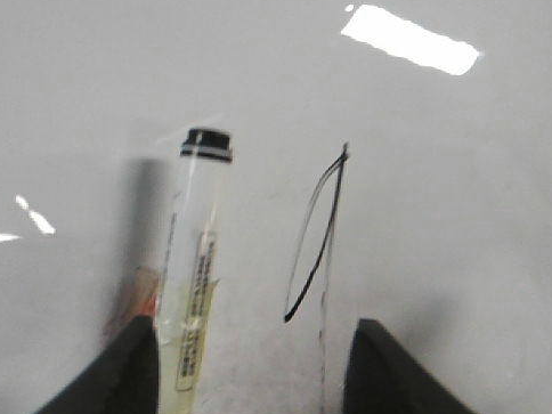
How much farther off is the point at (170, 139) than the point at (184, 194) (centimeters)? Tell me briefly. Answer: 3.5 cm behind.
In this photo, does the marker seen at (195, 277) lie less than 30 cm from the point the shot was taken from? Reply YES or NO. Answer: YES
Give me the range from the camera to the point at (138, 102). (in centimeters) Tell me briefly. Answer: Looks like 17.8 cm.
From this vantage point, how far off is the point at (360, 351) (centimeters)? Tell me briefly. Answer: The camera is 11.2 cm from the point at (360, 351).
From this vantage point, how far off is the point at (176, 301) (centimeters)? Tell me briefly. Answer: Roughly 15.5 cm.
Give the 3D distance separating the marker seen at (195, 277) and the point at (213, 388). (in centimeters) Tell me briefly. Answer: About 7.3 cm, straight-line.
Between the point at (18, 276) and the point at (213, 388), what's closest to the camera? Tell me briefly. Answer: The point at (213, 388), by the look of it.
